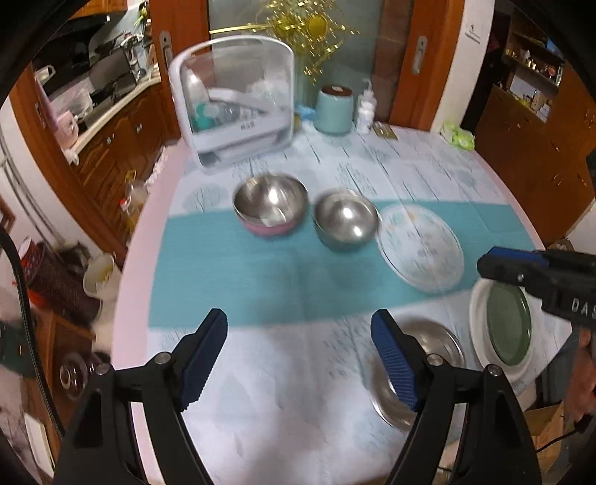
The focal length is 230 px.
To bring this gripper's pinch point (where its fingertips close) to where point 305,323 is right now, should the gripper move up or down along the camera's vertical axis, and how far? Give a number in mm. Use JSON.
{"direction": "down", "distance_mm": 64}

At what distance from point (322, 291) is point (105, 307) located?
1.412 meters

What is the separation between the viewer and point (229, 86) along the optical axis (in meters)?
0.382

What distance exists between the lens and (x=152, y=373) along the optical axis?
6.3cm

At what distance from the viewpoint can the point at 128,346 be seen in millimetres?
269

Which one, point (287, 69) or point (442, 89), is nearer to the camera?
point (287, 69)

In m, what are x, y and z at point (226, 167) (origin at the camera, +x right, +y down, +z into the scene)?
(-0.163, -0.199, 0.492)

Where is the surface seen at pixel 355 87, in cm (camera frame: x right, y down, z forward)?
(19.4, -54.2, 58.8)

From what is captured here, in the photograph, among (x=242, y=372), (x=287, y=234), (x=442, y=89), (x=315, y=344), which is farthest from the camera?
(x=442, y=89)

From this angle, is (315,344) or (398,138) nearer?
(315,344)

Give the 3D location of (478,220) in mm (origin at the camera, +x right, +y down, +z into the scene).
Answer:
(467, -84, 447)

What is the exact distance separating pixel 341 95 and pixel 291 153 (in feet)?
0.735

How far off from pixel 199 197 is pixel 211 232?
0.355 feet

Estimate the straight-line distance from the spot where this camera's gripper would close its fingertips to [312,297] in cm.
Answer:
20.7

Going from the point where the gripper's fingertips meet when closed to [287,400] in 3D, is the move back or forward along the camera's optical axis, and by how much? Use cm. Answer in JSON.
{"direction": "forward", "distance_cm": 12.2}

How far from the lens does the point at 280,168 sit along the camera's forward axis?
0.494 metres

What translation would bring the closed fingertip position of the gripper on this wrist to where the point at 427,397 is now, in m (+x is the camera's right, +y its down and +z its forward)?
(0.044, 0.013, -0.074)

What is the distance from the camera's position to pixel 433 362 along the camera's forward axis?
7.1cm

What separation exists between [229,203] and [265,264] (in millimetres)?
159

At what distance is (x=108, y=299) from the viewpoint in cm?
103.2

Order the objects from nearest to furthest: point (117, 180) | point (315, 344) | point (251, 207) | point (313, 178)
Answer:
point (315, 344), point (251, 207), point (313, 178), point (117, 180)

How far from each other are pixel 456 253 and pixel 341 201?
267 mm

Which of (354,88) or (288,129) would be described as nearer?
(288,129)

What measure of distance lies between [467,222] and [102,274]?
5.439ft

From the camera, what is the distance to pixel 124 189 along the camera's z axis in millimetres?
1165

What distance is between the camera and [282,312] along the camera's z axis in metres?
0.319

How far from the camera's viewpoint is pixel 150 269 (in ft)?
1.133
